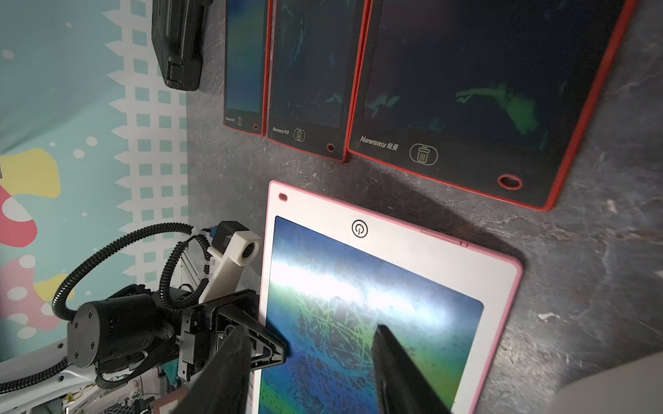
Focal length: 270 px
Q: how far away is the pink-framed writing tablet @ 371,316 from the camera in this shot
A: approximately 20.6 centimeters
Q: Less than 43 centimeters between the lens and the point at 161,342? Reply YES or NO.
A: YES
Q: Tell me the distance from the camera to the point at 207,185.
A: approximately 55.4 centimeters
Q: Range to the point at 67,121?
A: approximately 54.8 centimeters
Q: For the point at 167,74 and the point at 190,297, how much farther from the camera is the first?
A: approximately 19.3 centimeters
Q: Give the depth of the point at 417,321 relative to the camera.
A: approximately 18.8 centimeters
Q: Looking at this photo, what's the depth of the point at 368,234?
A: approximately 19.9 centimeters
